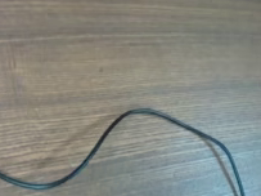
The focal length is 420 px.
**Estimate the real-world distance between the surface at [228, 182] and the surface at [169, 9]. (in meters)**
0.182m or so.

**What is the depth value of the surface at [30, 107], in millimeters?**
The surface at [30, 107] sits about 348mm away.

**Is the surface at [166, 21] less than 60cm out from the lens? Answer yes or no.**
Yes.

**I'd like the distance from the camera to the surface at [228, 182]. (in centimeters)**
It's roughly 40.6cm from the lens.

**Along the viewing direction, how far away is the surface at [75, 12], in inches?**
It's 15.1in away.

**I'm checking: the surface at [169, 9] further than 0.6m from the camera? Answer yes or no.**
No.

